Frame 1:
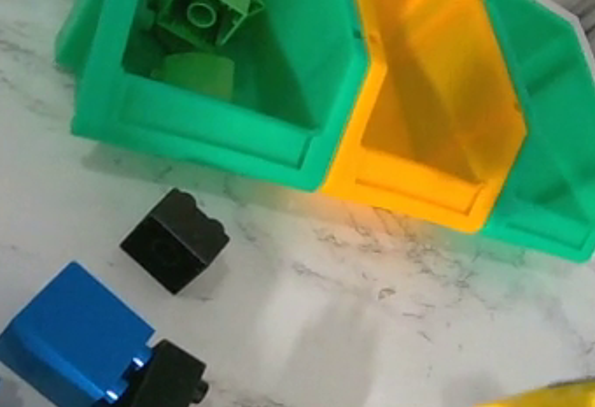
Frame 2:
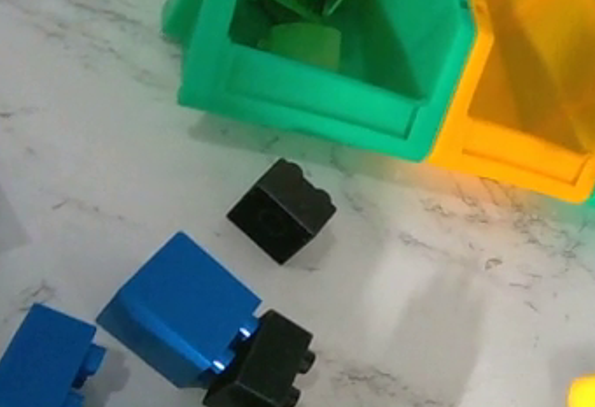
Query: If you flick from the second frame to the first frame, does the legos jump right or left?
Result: left
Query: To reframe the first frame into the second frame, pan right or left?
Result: left
